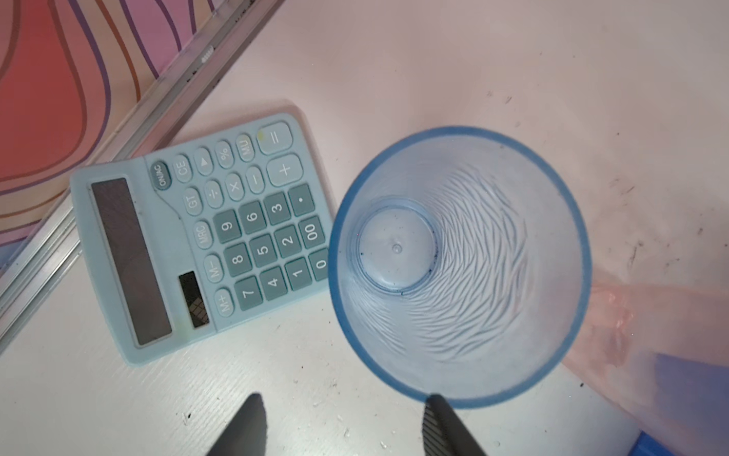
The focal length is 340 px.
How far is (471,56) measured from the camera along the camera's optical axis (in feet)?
0.84

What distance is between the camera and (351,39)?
25.1 centimetres

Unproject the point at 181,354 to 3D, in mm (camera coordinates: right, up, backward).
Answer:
(-131, -84, -240)

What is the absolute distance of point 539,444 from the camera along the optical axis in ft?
0.83

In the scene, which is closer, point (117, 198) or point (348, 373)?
point (117, 198)

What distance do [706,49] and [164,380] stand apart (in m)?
0.46

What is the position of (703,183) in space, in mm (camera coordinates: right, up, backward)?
(246, 31, -265)

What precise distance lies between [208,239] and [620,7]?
33.6cm

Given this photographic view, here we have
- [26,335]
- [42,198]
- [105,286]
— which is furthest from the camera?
[42,198]

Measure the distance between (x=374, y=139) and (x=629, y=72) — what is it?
19.4 cm

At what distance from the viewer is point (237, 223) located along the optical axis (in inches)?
8.74

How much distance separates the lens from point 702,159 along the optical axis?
0.27 meters

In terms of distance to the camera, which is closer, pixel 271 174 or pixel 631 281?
pixel 271 174

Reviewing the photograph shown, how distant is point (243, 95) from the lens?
245mm

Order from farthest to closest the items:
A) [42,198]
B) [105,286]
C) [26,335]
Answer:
[42,198] → [26,335] → [105,286]

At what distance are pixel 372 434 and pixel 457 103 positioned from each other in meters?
0.23

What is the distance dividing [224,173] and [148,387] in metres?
0.15

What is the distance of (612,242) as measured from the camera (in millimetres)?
260

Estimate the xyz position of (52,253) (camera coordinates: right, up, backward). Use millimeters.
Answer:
(-258, -19, -270)

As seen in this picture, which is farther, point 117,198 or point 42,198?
point 42,198

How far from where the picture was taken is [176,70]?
286mm

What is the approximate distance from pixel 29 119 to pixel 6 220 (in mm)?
89

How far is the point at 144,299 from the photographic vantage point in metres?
0.21
